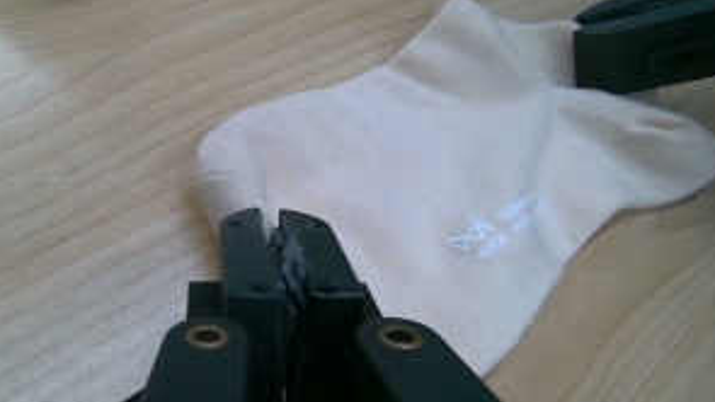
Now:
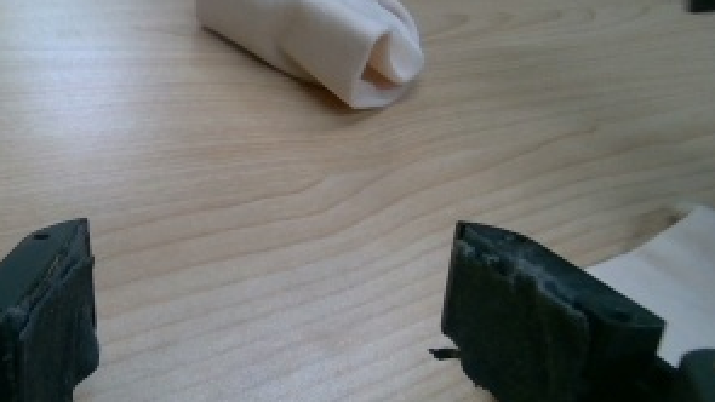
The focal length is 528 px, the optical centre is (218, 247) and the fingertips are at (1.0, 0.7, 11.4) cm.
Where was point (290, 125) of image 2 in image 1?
out of view
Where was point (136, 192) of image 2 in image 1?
out of view
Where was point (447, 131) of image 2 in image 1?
out of view
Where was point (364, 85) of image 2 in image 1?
out of view
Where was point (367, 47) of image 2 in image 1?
out of view
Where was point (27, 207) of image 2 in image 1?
out of view
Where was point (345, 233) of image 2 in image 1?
[50, 136]
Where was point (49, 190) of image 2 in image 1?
out of view
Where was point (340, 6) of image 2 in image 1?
out of view
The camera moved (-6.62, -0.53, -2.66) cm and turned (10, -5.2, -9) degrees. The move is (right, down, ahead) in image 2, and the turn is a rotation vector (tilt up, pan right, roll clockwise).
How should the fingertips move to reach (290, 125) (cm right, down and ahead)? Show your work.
Same point in image 1: out of view, so can't triangulate
Estimated depth ≈ 19.2 cm
Right of the camera = (x - centre x) · depth / focal length = (290 - 218) · 19.2 / 528 = 2.6 cm
Down from the camera = (y - centre y) · depth / focal length = (125 - 247) · 19.2 / 528 = -4.4 cm
Offset = (right, down, depth) - fingertips = (2.6, -4.4, 19.2) - (1.0, 0.7, 11.4) = (1.6, -5.1, 7.8) cm
Between the fingers? no
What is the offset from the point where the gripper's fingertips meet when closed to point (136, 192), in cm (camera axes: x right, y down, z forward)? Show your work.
Same point in image 1: out of view, so can't triangulate
Estimated depth ≈ 15.6 cm
Right of the camera = (x - centre x) · depth / focal length = (136 - 218) · 15.6 / 528 = -2.4 cm
Down from the camera = (y - centre y) · depth / focal length = (192 - 247) · 15.6 / 528 = -1.6 cm
Offset = (right, down, depth) - fingertips = (-2.4, -1.6, 15.6) - (1.0, 0.7, 11.4) = (-3.4, -2.3, 4.2) cm
Between the fingers? no
